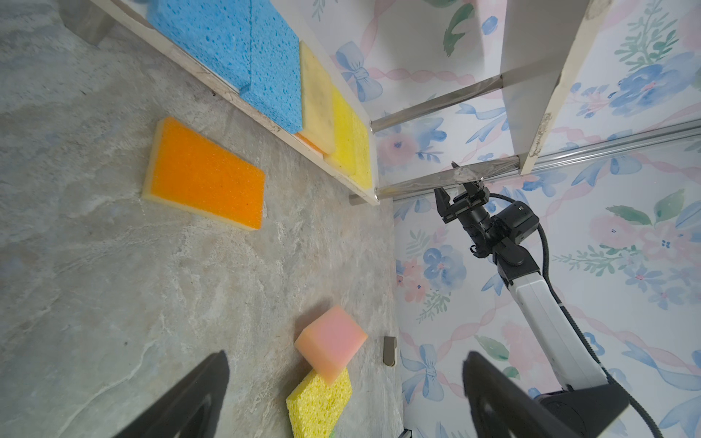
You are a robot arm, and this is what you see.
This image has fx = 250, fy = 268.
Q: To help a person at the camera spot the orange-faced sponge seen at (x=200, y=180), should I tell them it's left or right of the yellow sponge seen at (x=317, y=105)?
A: Left
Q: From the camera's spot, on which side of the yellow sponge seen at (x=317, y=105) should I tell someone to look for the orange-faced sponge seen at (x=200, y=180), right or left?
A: Left
